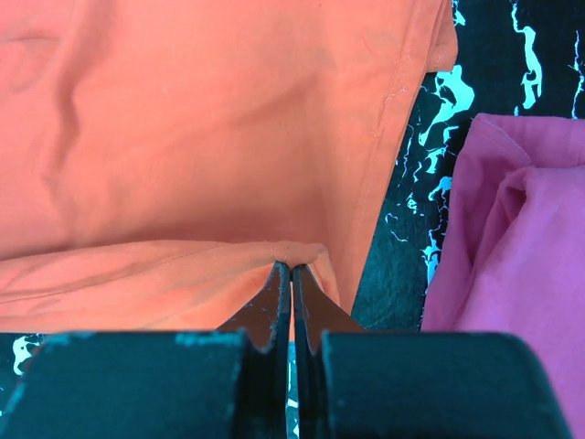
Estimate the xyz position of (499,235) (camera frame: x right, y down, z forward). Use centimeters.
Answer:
(10.4, 0.6, 18.2)

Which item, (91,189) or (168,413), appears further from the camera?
(91,189)

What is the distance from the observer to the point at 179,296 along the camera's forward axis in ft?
0.669

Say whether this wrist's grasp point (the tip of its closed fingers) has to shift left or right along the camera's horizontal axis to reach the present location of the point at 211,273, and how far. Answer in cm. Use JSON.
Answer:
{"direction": "left", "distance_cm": 4.4}

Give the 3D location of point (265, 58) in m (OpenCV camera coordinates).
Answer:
(-0.019, -0.103, 0.221)

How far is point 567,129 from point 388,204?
4.34 inches

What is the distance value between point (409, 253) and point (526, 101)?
127 millimetres

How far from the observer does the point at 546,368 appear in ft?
0.635

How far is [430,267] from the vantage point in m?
0.245

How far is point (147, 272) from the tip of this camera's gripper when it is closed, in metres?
0.098

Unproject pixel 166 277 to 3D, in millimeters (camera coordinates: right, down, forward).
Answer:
(-73, 30, 201)

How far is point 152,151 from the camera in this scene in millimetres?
230

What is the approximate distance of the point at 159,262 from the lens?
205 mm

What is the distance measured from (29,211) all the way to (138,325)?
0.107 m

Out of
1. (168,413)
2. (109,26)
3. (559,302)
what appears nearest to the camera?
(168,413)

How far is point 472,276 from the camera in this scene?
211 millimetres

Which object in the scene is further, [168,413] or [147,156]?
[147,156]

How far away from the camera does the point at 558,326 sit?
185 millimetres

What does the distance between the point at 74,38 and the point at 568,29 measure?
312mm

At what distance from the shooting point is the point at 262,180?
235 millimetres

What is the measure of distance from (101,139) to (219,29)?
102 mm

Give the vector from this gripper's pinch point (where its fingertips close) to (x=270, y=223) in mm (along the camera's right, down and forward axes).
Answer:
(-16, -19, 90)

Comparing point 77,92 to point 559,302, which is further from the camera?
point 77,92

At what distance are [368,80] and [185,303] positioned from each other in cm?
17.4

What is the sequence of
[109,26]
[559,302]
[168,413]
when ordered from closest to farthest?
1. [168,413]
2. [559,302]
3. [109,26]

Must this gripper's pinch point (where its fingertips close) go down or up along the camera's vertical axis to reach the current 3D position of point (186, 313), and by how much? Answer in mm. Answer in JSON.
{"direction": "down", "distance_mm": 33}

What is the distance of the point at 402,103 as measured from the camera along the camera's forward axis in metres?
0.224
